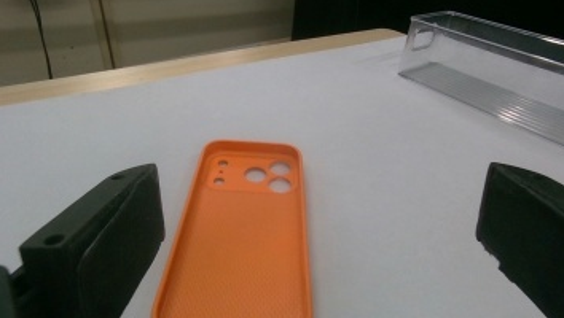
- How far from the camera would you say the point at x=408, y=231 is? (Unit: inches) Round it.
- It's 9 in away.
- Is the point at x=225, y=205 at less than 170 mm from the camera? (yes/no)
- No.
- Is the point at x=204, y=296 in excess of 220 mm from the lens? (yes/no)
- No.
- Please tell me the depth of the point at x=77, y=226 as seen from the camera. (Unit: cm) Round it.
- About 6 cm.
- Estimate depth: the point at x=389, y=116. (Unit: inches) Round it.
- Around 14 in.
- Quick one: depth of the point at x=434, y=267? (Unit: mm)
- The point at x=434, y=267 sits about 204 mm away.
